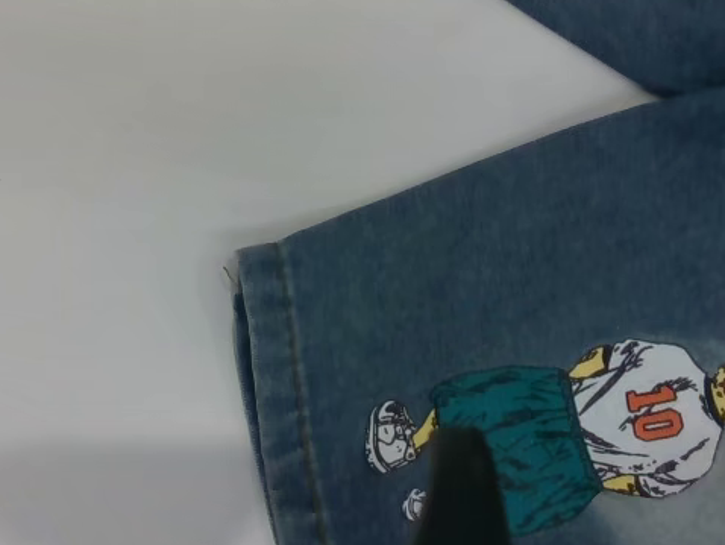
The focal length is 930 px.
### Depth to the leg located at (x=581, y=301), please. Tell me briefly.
The depth of the leg located at (x=581, y=301) is 0.371m.

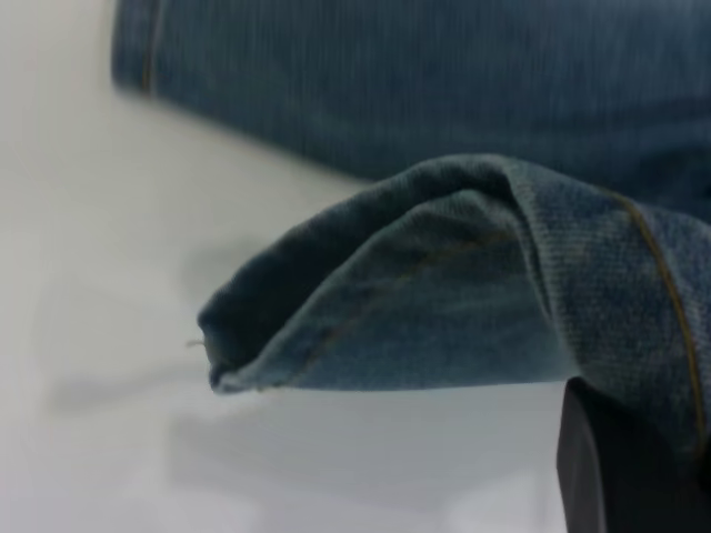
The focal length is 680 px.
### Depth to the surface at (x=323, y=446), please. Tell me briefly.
The depth of the surface at (x=323, y=446) is 0.258m.

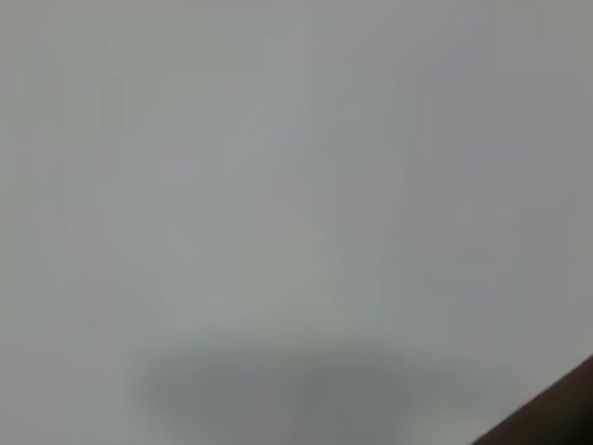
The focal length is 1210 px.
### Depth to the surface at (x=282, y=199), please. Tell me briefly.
The depth of the surface at (x=282, y=199) is 0.459m.

